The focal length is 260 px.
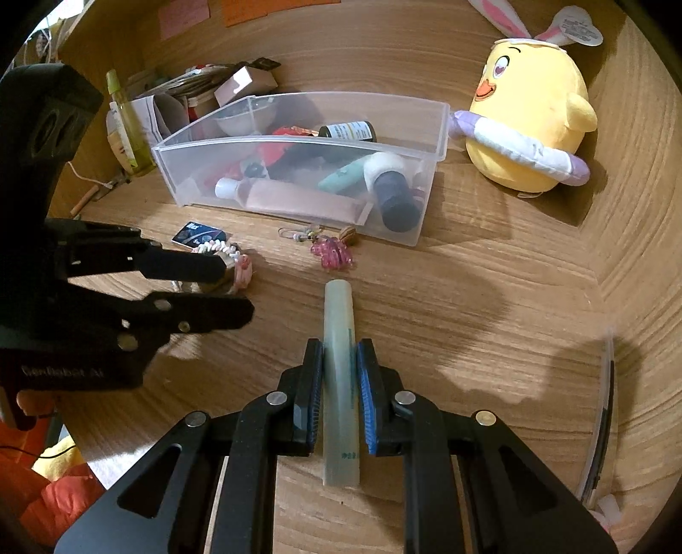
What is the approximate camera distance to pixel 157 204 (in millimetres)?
266

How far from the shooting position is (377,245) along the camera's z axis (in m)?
0.19

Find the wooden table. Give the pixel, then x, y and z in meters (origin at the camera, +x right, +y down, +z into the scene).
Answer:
(490, 298), at (0.100, 0.010, 0.150)

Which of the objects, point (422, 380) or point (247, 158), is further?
point (247, 158)

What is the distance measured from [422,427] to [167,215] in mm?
302

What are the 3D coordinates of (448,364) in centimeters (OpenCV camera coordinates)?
(6.0, 4.3, 12.7)

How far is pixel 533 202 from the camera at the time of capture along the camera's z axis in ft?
0.71

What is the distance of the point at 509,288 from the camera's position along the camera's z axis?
154mm

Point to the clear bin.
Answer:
(299,141)

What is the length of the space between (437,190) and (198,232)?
22.4cm

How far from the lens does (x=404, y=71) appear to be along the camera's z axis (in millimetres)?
268

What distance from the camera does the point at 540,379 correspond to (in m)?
0.11

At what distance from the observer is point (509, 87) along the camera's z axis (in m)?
0.14

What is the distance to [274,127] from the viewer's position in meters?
0.30

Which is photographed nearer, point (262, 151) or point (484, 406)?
point (484, 406)

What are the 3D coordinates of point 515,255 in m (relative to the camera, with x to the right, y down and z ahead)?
(0.141, -0.022, 0.172)

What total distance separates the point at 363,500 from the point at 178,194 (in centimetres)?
30.8

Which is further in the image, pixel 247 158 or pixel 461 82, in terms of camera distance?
pixel 461 82

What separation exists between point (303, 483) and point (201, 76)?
1.524 ft
